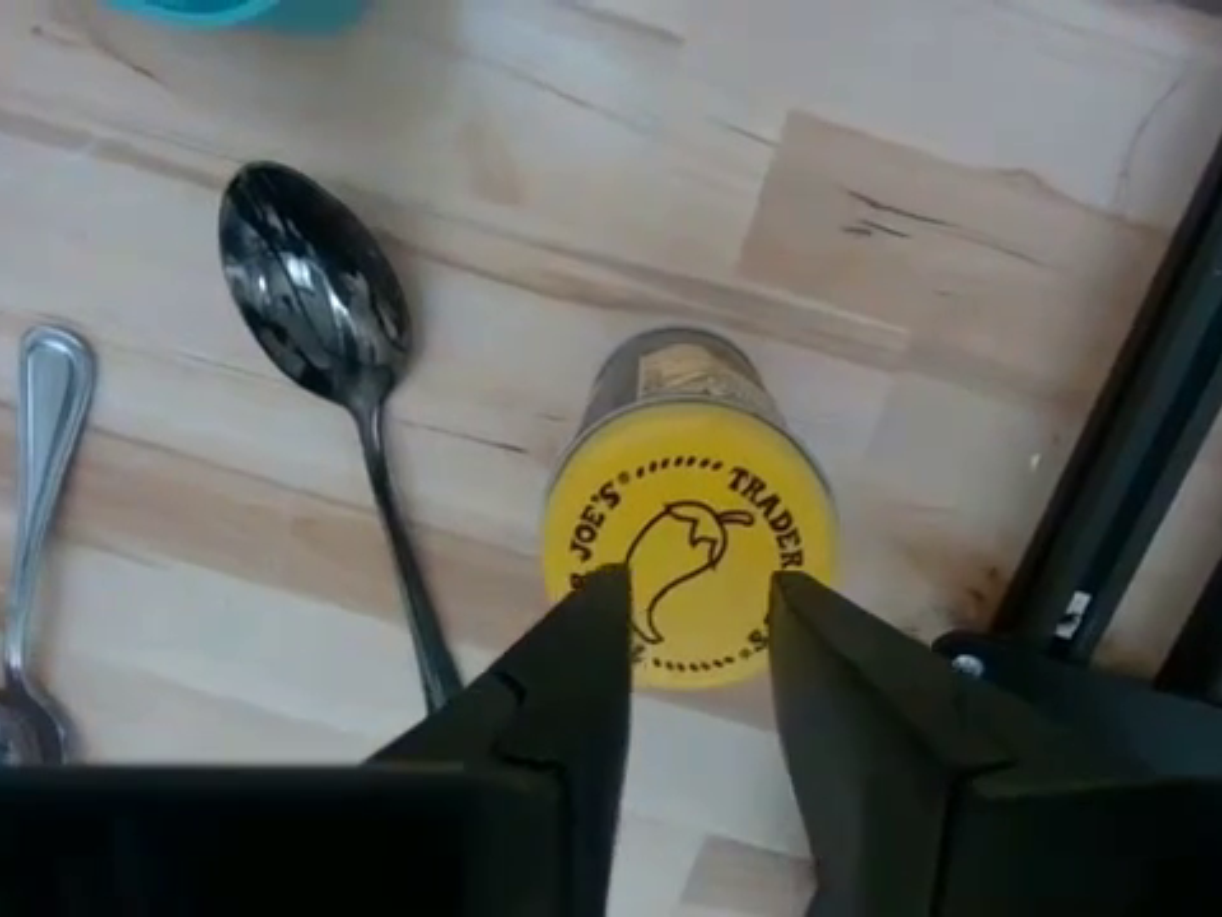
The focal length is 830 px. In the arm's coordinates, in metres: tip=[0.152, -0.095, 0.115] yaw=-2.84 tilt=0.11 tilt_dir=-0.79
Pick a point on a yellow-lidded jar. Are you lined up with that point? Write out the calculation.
Yellow-lidded jar: pixel (691, 541)
Spot straight below the gripper: (701, 541)
Offset right in the picture ≈ -0.002 m
Offset up in the picture ≈ 0.000 m
Picture right, in the arm's axes = (cos(yaw), sin(yaw)) = (cos(-2.84), sin(-2.84)) = (-0.955, -0.297)
Picture up, in the arm's axes = (-sin(yaw), cos(yaw)) = (0.297, -0.955)
Move = offset right × picture right + offset up × picture up = -0.002 × (-0.955, -0.297) + 0.000 × (0.297, -0.955) = (0.002, 0.001) m
Target = tip + move = (0.152, -0.095) + (0.002, 0.001) = (0.154, -0.094) m
Distance to move = √(0.002² + 0.001²) = 0.002 m
Lined up (within 0.02 m)? 0.002 < 0.02, so yes
